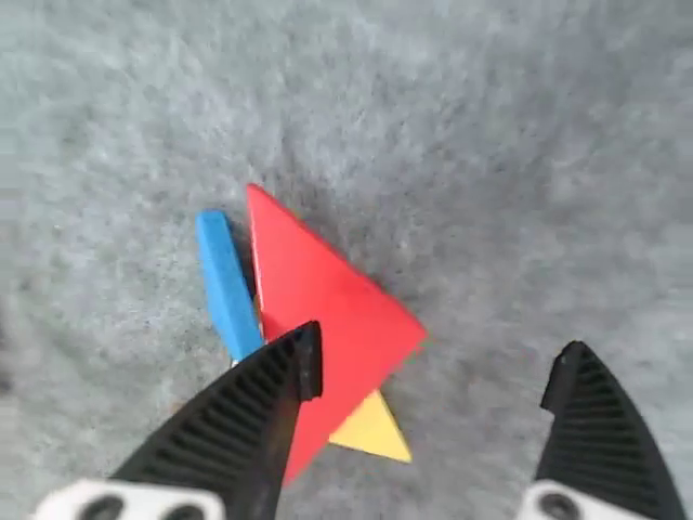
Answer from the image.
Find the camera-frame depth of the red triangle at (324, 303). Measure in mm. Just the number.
153
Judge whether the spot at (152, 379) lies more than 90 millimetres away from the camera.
Yes.
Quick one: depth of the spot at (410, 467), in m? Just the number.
0.183
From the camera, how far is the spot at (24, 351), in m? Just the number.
0.158
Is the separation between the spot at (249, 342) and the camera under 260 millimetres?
Yes.
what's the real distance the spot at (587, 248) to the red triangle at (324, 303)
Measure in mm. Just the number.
90
